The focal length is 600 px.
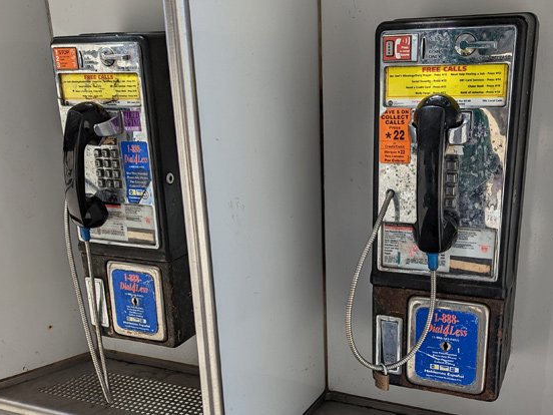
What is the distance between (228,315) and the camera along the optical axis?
988mm

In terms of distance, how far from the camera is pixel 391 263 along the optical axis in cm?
106

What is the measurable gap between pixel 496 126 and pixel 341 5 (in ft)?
1.48

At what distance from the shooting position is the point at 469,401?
4.22 feet

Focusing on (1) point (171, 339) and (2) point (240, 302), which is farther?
(1) point (171, 339)

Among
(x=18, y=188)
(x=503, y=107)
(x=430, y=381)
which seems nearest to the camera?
(x=503, y=107)

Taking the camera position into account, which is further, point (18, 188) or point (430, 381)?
point (18, 188)

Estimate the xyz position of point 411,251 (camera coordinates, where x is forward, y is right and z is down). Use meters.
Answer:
(1.04, 0.23, 0.08)

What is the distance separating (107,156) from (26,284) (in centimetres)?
53

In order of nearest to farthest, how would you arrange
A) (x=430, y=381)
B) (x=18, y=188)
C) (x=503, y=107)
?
(x=503, y=107) → (x=430, y=381) → (x=18, y=188)

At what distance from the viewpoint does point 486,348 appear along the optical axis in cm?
104

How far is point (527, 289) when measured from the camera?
119cm

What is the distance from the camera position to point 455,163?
97cm

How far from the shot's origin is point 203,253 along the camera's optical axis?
92 cm

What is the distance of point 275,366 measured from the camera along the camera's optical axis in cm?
118

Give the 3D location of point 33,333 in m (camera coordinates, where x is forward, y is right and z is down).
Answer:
(1.53, -0.62, 0.32)

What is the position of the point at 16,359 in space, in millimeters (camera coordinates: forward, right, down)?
(1490, -646, 377)

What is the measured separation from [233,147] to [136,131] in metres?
0.27

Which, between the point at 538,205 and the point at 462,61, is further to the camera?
the point at 538,205

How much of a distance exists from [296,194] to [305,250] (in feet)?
0.43

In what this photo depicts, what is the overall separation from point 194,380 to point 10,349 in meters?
0.46

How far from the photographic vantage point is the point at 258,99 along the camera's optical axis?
1.03 metres

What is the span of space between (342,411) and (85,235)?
0.70 m
